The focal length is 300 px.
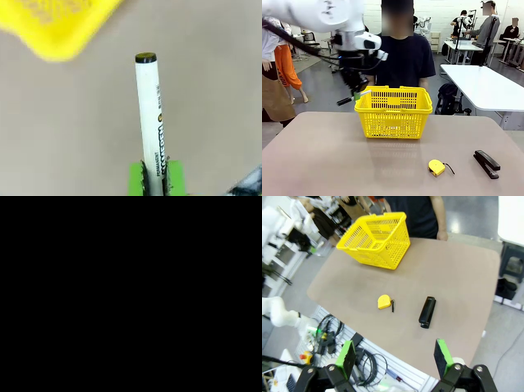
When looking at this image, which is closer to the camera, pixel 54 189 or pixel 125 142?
pixel 125 142

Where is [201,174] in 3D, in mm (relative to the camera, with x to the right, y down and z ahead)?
(120, 132, 487)

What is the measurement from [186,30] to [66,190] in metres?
0.365

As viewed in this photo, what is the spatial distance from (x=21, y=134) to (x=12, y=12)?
314 millimetres

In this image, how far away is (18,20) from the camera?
0.826ft

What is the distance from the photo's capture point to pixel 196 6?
1.311 feet

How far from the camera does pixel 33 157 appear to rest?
531mm

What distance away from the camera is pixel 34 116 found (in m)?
0.500

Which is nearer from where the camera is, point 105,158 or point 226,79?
point 226,79

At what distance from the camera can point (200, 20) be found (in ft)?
1.329

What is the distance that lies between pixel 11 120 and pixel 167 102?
0.926 feet

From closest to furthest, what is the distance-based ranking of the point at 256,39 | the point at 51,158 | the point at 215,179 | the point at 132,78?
the point at 256,39 → the point at 132,78 → the point at 215,179 → the point at 51,158

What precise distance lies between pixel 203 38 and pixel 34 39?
0.252 m

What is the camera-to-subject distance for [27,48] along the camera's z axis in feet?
1.511

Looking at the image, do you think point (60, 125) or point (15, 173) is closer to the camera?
point (60, 125)

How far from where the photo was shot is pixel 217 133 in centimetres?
45.8

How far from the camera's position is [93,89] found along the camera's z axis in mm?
466

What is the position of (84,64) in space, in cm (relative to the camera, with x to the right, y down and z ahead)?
(-7.1, -5.2, 45.4)

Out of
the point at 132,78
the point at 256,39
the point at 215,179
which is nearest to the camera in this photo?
the point at 256,39

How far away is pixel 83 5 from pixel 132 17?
81 mm

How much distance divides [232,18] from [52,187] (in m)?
0.440

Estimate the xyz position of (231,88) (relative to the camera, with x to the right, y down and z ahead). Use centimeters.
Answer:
(15.1, -1.3, 43.1)

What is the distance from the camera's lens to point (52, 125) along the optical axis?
499 mm
